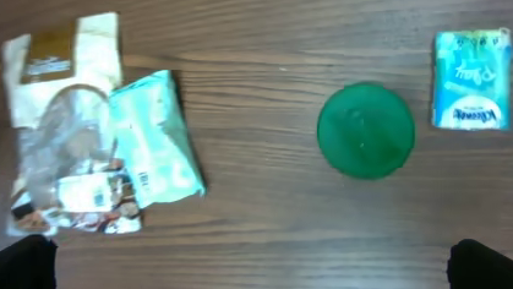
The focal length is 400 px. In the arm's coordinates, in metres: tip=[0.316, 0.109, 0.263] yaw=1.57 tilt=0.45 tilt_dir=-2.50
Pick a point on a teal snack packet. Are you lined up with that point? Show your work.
Teal snack packet: at (474, 53)
Where the gripper would land: (338, 144)
Error right in the picture ≈ 0.092 m
Error up in the picture ≈ 0.063 m
Picture right, in the arm's axes = (cos(yaw), sin(yaw)) = (cos(1.57), sin(1.57)) = (0.001, 1.000)
Picture up, in the arm's axes = (-sin(yaw), cos(yaw)) = (-1.000, 0.001)
Move = error right × picture right + error up × picture up = 0.092 × (0.001, 1.000) + 0.063 × (-1.000, 0.001) = (-0.063, 0.092) m
Goal = tip + move = (0.316, 0.109) + (-0.063, 0.092) = (0.253, 0.201) m
Length of the move = √((-0.063)² + 0.092²) = 0.112 m
Lined up (within 0.02 m)? 0.112 ≥ 0.02, so no
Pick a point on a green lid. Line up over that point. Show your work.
Green lid: at (365, 121)
Where the gripper would land: (338, 144)
Error right in the picture ≈ 0.017 m
Error up in the picture ≈ 0.016 m
Picture right, in the arm's axes = (cos(yaw), sin(yaw)) = (cos(1.57), sin(1.57)) = (0.001, 1.000)
Picture up, in the arm's axes = (-sin(yaw), cos(yaw)) = (-1.000, 0.001)
Move = error right × picture right + error up × picture up = 0.017 × (0.001, 1.000) + 0.016 × (-1.000, 0.001) = (-0.016, 0.017) m
Goal = tip + move = (0.316, 0.109) + (-0.016, 0.017) = (0.300, 0.126) m
Length of the move = √((-0.016)² + 0.017²) = 0.023 m
Lined up to begin with (within 0.02 m)? 0.023 ≥ 0.02, so no
